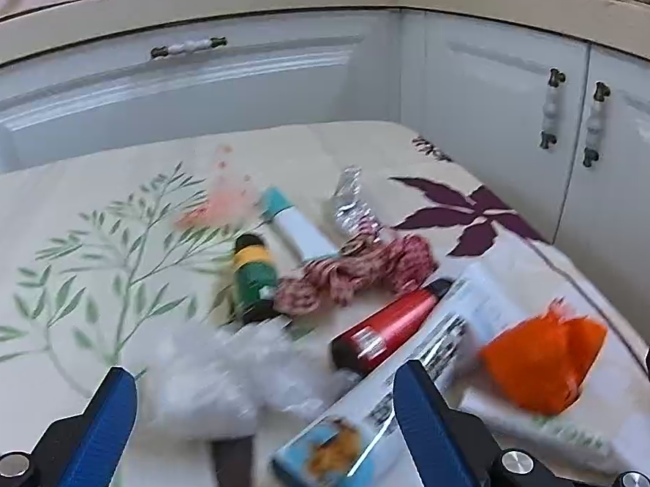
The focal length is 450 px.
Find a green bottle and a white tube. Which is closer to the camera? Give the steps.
Green bottle: pixel (254, 278), depth ≈ 21.2 cm
White tube: pixel (295, 227), depth ≈ 27.8 cm
Compare the depths: 21.2 < 27.8
Answer: green bottle
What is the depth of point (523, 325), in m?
0.15
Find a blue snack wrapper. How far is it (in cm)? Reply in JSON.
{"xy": [360, 428], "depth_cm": 12.9}
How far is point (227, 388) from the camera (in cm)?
14.6
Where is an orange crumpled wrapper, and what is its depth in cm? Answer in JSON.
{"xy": [543, 362], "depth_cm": 13.8}
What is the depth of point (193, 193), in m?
0.35
